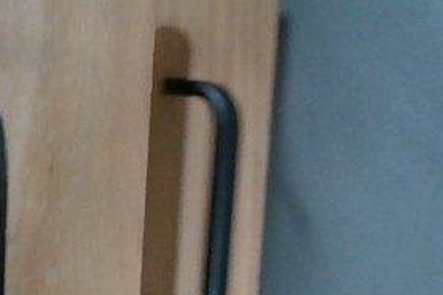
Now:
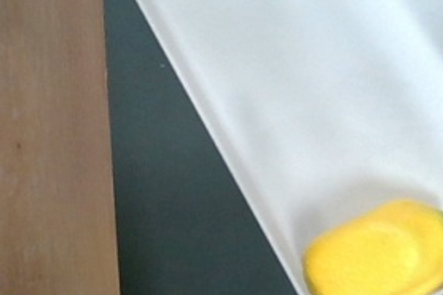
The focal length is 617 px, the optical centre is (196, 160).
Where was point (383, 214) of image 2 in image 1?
out of view
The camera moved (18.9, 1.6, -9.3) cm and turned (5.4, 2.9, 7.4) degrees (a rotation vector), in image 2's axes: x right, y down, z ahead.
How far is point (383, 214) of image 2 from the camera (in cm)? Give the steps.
In image 1: out of view, so can't triangulate
Depth by eye ≈ 31.2 cm
